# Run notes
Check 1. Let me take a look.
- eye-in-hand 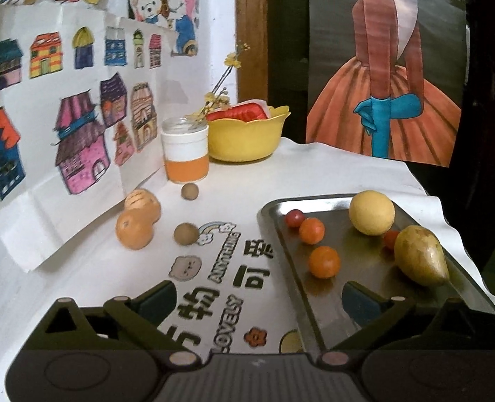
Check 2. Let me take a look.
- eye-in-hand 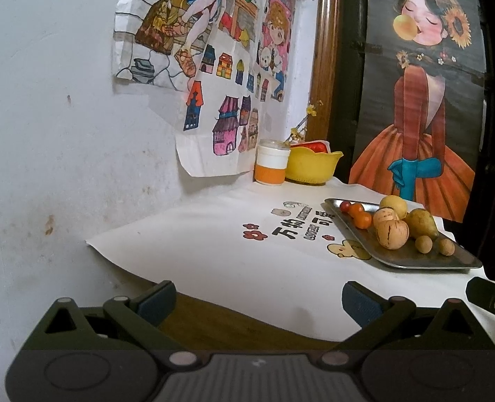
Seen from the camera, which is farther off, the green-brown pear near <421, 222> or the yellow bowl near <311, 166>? the yellow bowl
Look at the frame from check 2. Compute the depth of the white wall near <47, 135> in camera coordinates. ~17.9 cm
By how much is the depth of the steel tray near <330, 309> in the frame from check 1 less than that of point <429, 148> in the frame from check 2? 68.1 cm
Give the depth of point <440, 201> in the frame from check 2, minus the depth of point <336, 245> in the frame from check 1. 62.6 cm
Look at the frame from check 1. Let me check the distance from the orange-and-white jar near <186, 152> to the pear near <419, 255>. ~36.7 cm
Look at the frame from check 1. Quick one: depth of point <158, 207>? ~33.6 cm
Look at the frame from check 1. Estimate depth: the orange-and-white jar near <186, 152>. ~42.1 cm
